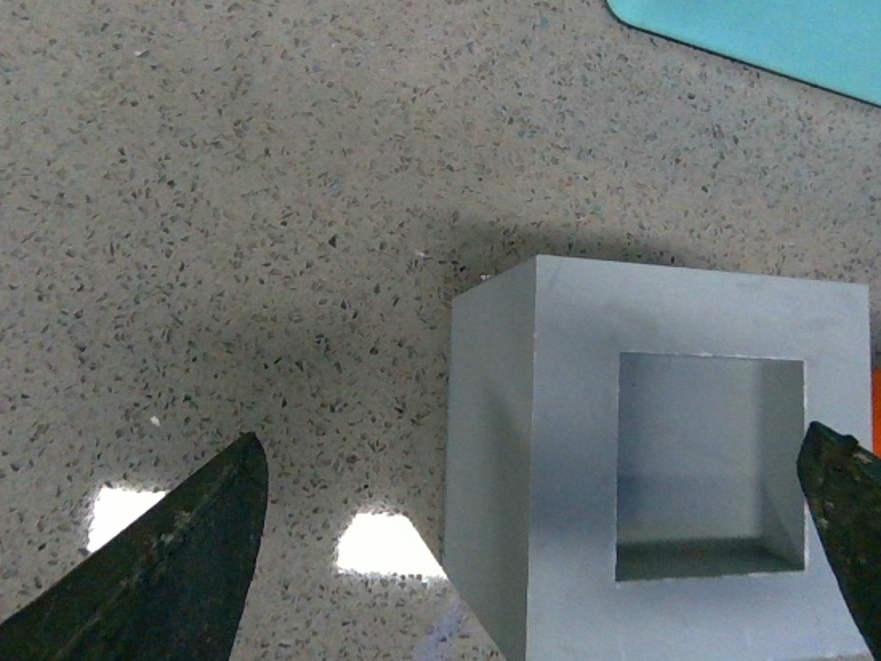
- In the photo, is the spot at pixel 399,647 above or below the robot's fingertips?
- below
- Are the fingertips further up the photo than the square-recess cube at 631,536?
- yes
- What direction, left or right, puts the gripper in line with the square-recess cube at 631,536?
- right
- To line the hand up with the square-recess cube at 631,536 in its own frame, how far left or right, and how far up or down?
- right: 1.1 inches, down: 2.0 inches
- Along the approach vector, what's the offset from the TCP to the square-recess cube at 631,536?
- approx. 1.1 inches
